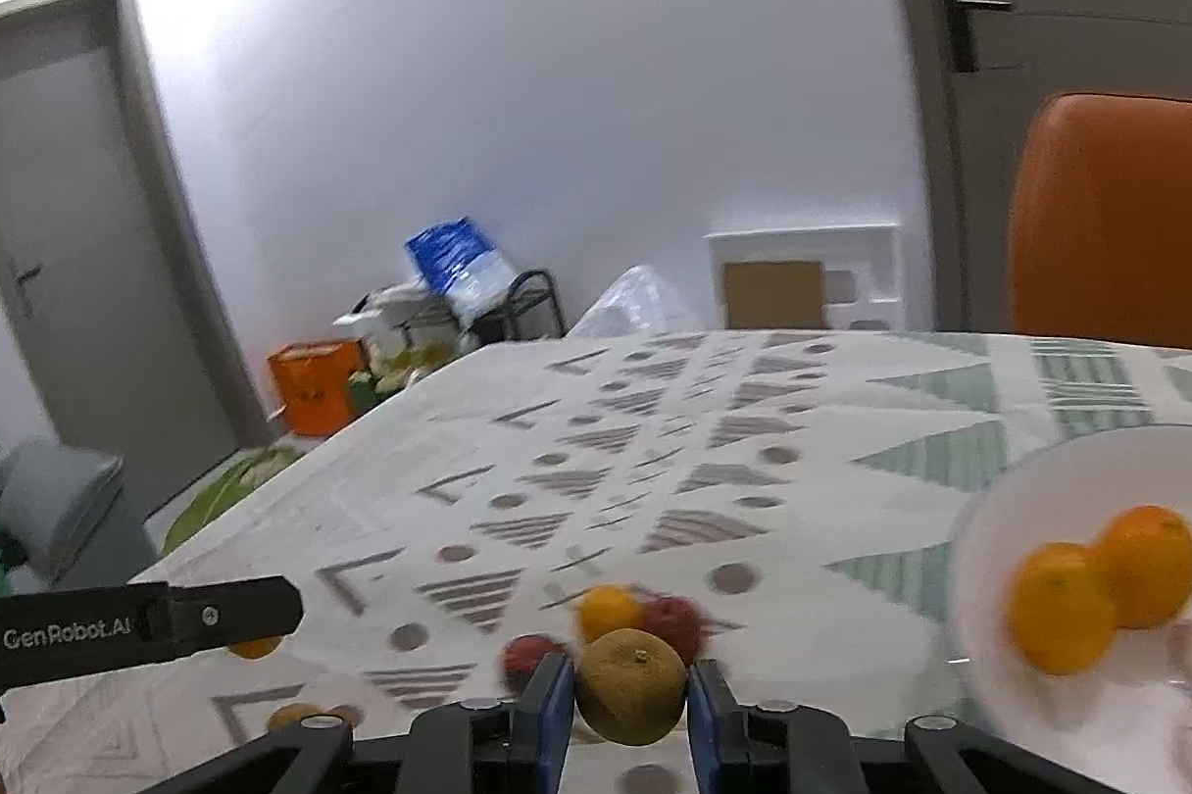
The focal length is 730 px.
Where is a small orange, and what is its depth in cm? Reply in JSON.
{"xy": [606, 609], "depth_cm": 25.9}
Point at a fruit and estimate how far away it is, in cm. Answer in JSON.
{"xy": [1058, 600], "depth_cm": 18.7}
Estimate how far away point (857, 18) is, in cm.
128.3
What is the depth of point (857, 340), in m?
0.46
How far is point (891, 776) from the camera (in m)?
0.09
